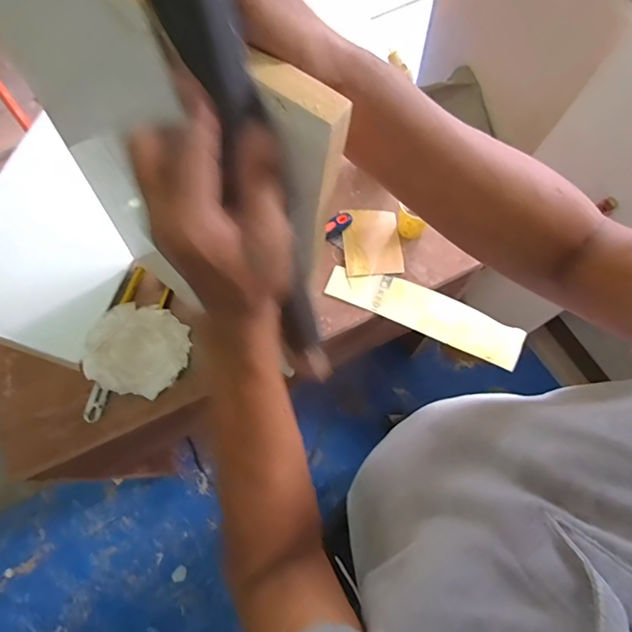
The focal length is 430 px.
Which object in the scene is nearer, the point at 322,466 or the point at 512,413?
the point at 512,413

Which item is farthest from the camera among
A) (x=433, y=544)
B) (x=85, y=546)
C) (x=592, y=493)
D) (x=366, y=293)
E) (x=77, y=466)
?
(x=85, y=546)

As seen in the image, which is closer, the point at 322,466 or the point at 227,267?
the point at 227,267

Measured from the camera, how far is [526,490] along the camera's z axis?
9.77 inches

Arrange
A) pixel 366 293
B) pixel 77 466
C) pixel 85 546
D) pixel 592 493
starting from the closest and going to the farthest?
pixel 592 493 < pixel 366 293 < pixel 77 466 < pixel 85 546

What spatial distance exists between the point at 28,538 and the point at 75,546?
0.158 metres

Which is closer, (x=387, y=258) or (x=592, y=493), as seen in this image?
(x=592, y=493)

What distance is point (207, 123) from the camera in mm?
232

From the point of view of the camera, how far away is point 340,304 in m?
0.798

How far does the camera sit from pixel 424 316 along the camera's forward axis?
0.799 metres

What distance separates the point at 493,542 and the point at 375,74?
28.5cm

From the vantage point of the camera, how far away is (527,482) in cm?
25.3

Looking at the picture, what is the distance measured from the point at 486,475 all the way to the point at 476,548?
57 mm

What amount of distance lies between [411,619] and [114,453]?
1.270 m

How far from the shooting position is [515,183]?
308mm

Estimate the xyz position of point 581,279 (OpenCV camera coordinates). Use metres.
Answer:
(0.203, -0.028, 0.326)

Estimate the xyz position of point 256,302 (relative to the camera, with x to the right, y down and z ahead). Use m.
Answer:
(-0.039, -0.009, 0.277)

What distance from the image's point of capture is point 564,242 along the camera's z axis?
320mm

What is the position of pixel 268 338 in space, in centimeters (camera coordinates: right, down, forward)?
(-3.4, 1.6, 30.4)

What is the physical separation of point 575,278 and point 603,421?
131 mm

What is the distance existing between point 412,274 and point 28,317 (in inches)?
28.48

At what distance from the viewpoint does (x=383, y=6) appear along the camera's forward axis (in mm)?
1966

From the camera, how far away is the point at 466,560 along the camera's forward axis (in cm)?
23.8
